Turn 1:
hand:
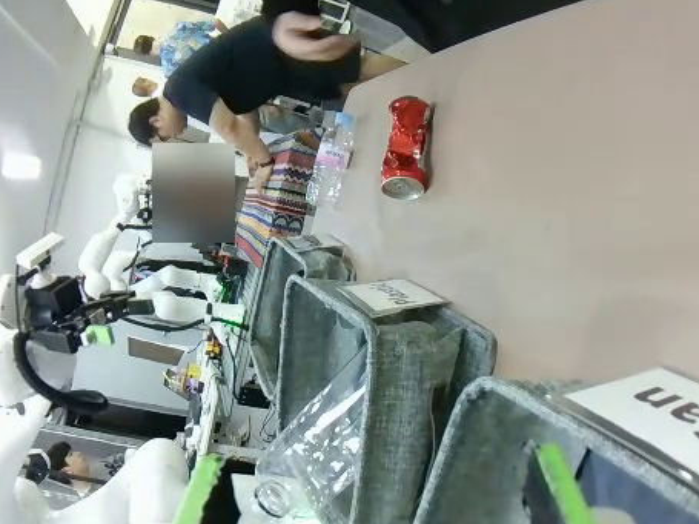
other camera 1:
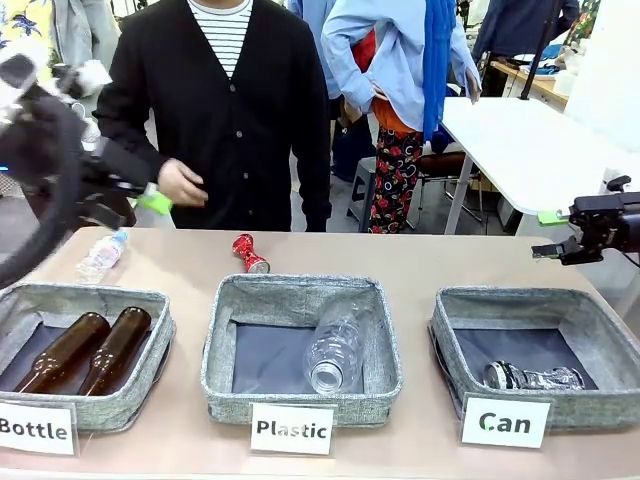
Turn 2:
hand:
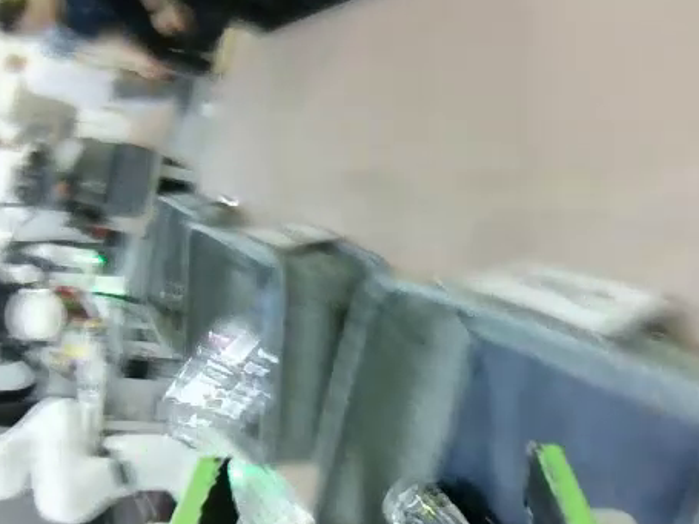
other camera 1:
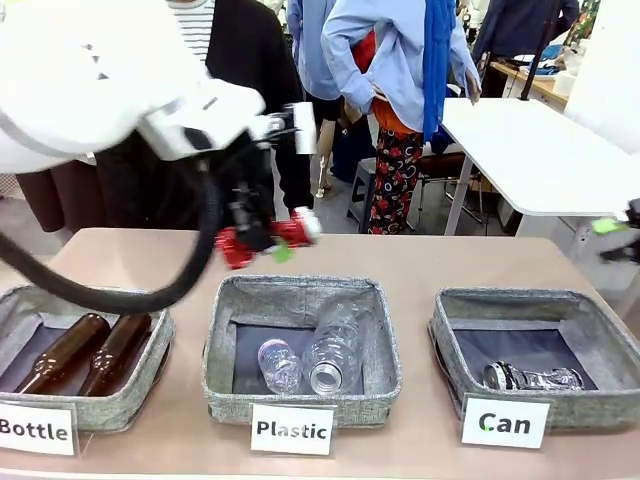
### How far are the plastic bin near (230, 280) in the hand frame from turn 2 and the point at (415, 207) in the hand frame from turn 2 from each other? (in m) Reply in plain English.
0.3 metres or so.

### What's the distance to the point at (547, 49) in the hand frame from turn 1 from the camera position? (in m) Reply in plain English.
Looks like 0.5 metres.

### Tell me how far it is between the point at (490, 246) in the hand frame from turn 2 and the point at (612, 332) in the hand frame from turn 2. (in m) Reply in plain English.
It comes to 0.2 metres.

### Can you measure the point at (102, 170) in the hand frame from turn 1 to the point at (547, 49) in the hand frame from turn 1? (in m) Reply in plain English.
About 5.5 metres, straight-line.

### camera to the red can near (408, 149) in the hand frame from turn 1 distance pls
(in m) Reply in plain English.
Close to 0.6 metres.

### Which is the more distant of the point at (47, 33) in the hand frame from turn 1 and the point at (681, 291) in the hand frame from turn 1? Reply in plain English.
My answer is the point at (47, 33) in the hand frame from turn 1.

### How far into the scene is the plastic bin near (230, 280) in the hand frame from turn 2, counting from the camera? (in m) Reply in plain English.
Around 0.7 metres.

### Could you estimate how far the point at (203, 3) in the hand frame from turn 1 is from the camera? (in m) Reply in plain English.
Roughly 5.3 metres from the viewpoint.

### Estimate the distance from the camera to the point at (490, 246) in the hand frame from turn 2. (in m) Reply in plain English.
Around 0.4 metres.

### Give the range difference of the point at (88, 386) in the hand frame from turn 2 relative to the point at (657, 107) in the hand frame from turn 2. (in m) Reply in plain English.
2.2 metres more distance.

